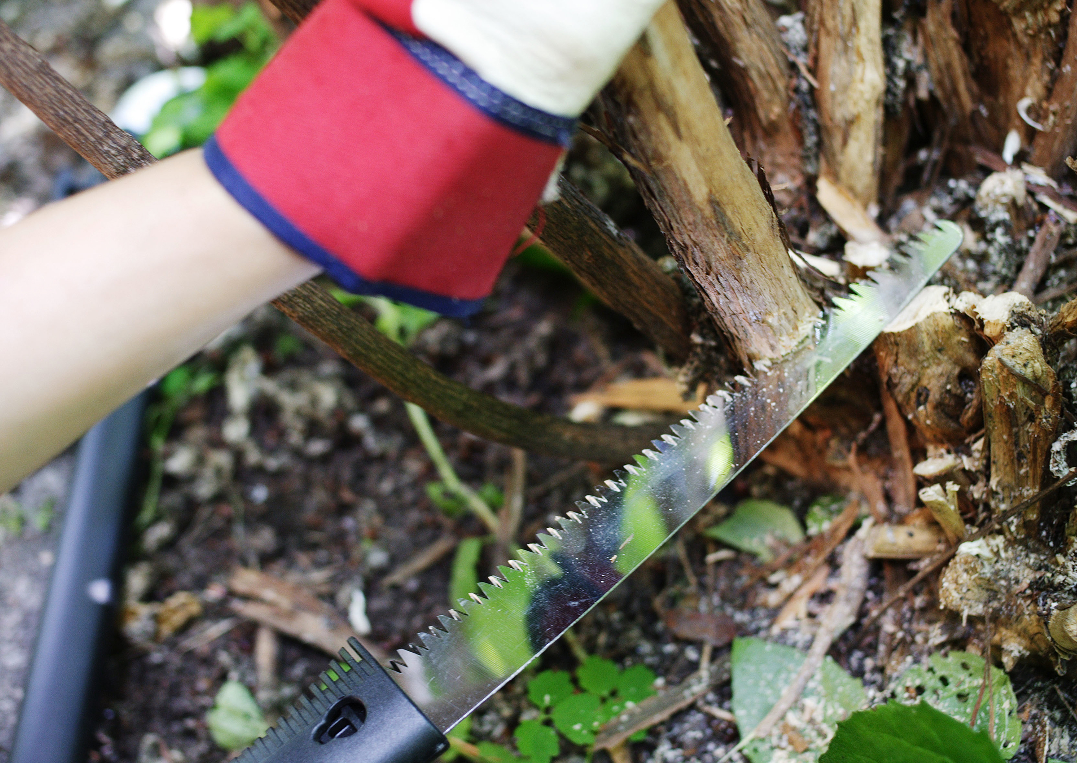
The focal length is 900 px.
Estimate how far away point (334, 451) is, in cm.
47.2
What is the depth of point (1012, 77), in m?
0.338
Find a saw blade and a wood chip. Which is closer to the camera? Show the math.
Saw blade: pixel (645, 501), depth ≈ 31.6 cm
Wood chip: pixel (293, 612), depth ≈ 42.5 cm
Compare the depths: 31.6 < 42.5
Closer to the camera: saw blade
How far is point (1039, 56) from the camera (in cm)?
32.4
